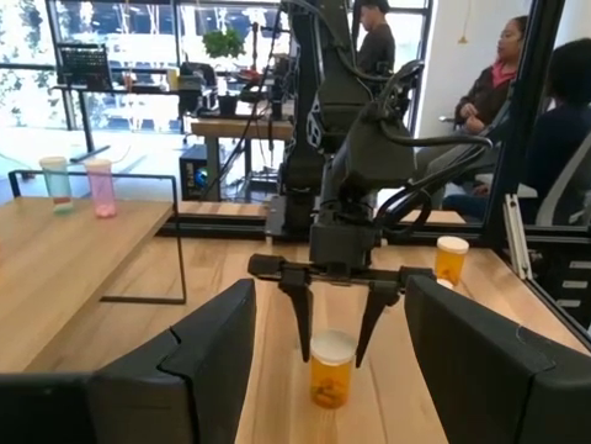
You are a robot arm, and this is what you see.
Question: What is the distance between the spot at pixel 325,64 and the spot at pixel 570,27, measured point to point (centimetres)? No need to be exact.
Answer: approx. 424 cm

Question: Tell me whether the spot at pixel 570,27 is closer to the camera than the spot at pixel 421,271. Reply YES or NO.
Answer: NO

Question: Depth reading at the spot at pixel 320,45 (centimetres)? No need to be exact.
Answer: approx. 48 cm

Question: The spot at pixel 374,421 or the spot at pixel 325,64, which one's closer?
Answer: the spot at pixel 374,421

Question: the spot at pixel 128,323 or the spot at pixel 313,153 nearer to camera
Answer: the spot at pixel 128,323

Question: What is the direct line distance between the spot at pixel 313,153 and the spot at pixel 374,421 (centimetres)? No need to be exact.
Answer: approx. 43 cm

